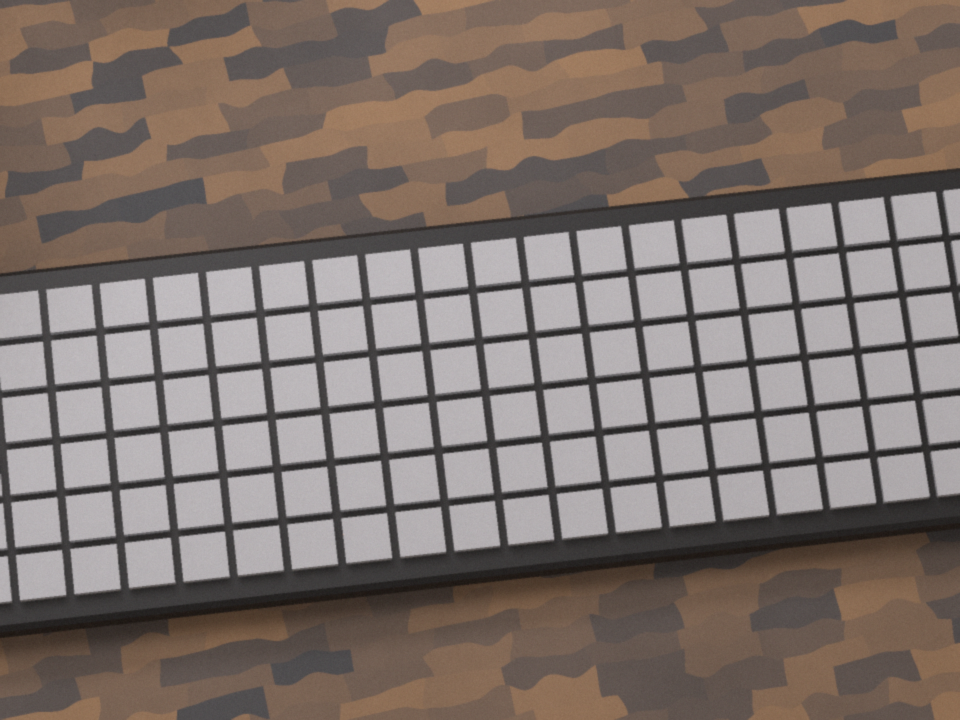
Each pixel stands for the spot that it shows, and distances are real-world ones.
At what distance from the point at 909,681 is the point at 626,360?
0.494 ft

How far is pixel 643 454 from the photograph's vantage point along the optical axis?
1.320 metres

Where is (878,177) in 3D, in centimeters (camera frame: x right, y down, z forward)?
(14.4, -6.6, 135.4)

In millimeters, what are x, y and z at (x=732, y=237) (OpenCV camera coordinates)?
(91, -44, 1345)

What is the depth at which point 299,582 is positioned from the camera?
1310mm

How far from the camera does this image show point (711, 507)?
4.317ft

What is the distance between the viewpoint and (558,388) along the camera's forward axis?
1.326m

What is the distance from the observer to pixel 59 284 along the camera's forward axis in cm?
133.7

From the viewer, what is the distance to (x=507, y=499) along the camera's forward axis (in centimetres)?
131.9

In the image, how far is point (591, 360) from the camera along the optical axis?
52.46 inches

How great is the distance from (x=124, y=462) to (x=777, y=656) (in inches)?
9.42

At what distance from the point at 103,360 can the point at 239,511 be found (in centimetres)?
7.4

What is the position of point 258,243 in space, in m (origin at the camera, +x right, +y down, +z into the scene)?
(-0.080, -0.042, 1.357)

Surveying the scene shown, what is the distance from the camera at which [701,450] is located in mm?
1321

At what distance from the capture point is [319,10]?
1.381m

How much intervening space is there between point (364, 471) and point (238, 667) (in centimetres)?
8.2

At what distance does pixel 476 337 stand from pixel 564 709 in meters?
0.136

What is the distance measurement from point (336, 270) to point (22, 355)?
0.115 metres
